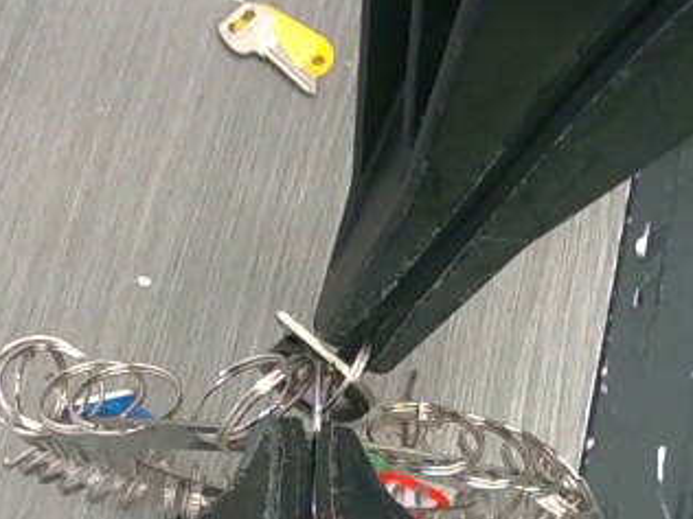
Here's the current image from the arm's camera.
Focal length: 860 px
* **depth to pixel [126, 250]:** 0.357 meters
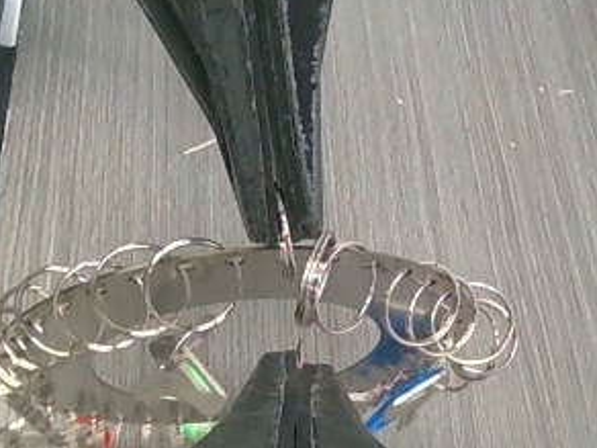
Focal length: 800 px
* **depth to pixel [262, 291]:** 0.180 meters
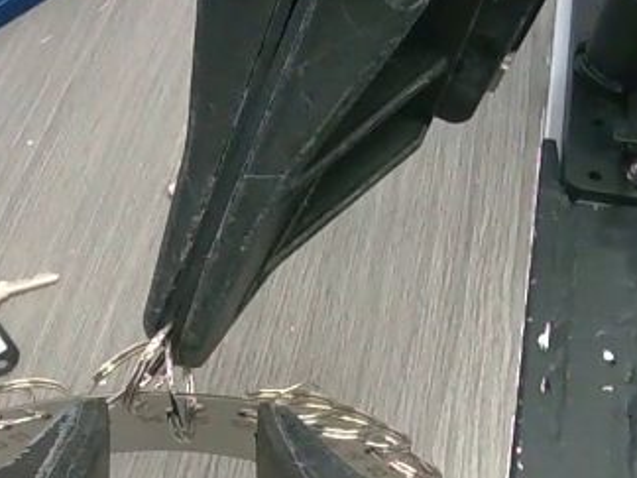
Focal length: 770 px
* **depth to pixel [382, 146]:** 0.177 meters
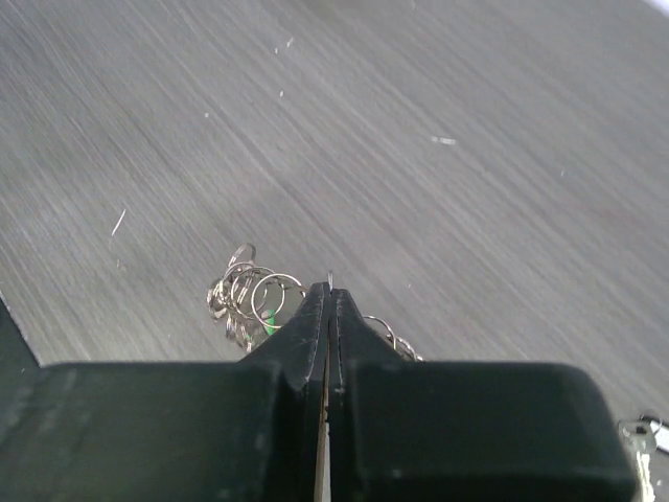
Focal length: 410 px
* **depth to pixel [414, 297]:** 0.322 meters
